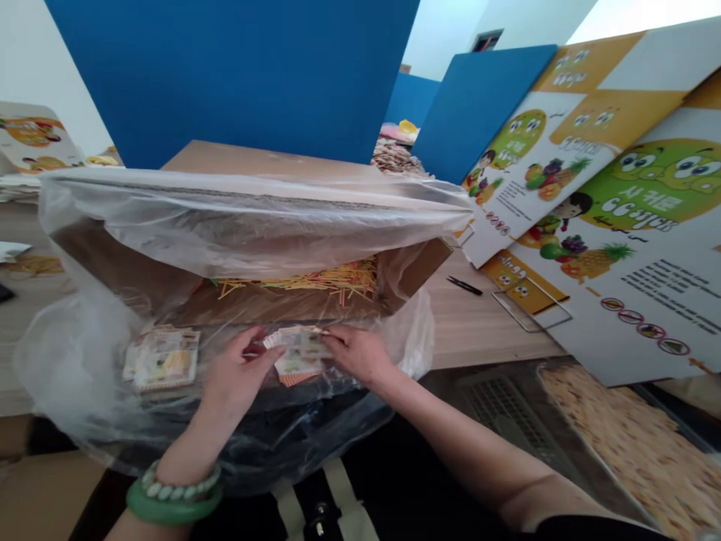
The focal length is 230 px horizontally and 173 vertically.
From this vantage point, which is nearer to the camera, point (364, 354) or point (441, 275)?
point (364, 354)

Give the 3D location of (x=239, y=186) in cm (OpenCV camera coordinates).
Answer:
(-11.2, -10.3, 20.9)

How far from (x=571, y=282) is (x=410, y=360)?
1.456 ft

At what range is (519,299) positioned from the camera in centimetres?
64.8

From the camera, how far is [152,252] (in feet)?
0.537

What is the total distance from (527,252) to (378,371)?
1.863ft

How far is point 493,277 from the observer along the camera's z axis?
2.340 feet

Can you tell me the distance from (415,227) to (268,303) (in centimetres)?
32.3

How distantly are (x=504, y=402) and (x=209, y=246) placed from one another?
1.153m

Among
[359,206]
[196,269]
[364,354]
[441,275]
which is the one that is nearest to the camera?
[196,269]

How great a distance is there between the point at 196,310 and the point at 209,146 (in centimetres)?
40.9

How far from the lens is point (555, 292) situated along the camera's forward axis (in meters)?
0.571

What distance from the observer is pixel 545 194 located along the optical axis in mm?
557

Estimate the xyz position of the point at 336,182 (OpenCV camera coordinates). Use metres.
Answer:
(-0.026, -0.123, 0.247)

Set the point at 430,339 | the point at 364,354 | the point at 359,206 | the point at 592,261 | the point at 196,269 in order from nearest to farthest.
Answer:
the point at 196,269
the point at 359,206
the point at 364,354
the point at 430,339
the point at 592,261

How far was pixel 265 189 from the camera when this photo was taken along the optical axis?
0.213m

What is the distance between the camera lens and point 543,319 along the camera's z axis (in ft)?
1.984

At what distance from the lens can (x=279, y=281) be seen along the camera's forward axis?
497 mm

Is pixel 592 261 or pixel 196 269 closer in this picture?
pixel 196 269

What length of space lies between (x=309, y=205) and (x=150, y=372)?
0.380 metres

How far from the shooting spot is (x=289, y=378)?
1.162 ft

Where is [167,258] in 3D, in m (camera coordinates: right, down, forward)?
(-0.146, -0.013, 0.168)

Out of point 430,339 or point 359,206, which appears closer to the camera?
point 359,206
